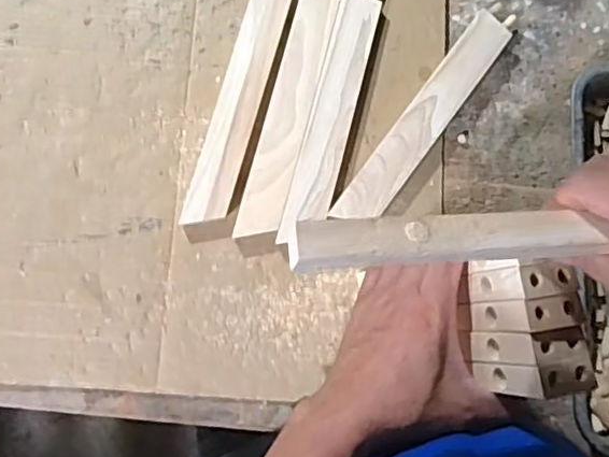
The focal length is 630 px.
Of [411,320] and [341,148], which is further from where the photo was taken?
[341,148]

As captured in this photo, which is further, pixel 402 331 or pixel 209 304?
pixel 209 304

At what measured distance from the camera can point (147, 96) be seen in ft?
2.218

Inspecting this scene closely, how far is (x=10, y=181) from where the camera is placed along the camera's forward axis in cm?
66.3

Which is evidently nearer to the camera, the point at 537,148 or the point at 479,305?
the point at 479,305

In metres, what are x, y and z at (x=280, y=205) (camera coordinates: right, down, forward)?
(-0.026, -0.026, 0.665)

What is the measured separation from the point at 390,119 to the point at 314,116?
88 millimetres

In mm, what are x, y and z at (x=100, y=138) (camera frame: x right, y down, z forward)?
(-220, -99, 672)

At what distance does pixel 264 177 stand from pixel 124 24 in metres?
0.235

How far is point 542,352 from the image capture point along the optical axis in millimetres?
396

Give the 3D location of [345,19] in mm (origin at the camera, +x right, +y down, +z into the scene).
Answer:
(45, -230, 667)

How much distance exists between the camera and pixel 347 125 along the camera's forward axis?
0.662 m

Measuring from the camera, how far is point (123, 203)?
0.667 m

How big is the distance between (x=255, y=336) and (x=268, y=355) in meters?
0.023

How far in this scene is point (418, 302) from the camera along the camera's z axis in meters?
0.434

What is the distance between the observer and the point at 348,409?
42.6 centimetres

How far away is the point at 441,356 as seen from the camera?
434 mm

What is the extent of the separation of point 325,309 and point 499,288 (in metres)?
0.283

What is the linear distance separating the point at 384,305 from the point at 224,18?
0.398 metres

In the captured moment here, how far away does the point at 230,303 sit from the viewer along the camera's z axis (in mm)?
668

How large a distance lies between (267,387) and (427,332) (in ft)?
0.904
